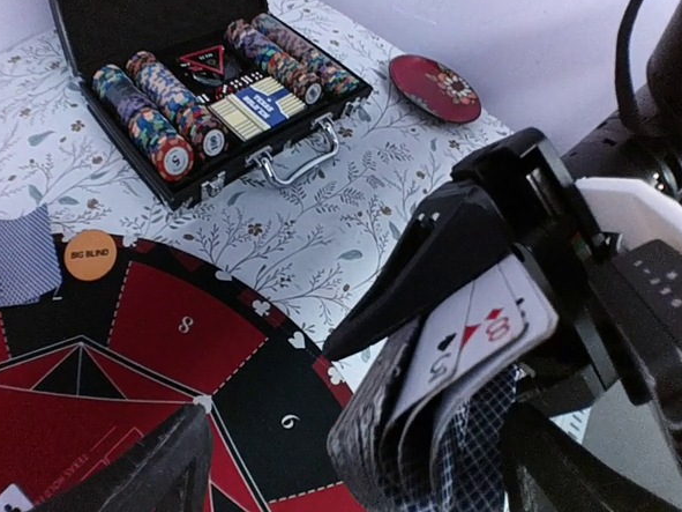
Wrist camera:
Does the direction the gripper faces take it within 0.02 metres of the case handle near x=324, y=124? Reply YES or NO.
Answer: NO
left or right of the gripper, the round board near x=94, y=364?
Answer: left
how far forward along the tool axis is the round board near x=94, y=364 relative to the finger tips
Answer: 0.111 metres
What's the along-axis gap between the gripper tips and the case handle near x=324, y=124?
Answer: 0.375 metres
How far across, left or right, is the orange disc near x=90, y=254 from the jaws?
Answer: 0.225 metres left
